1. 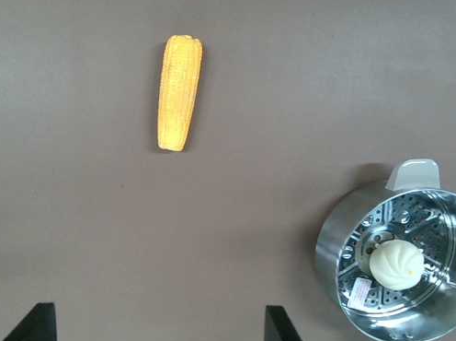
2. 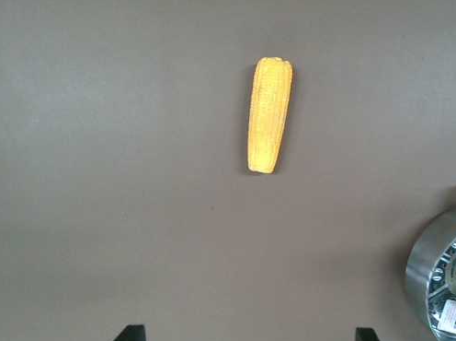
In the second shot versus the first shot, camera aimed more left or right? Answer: left
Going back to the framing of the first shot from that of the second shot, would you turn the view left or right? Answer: right
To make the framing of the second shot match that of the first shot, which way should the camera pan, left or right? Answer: right
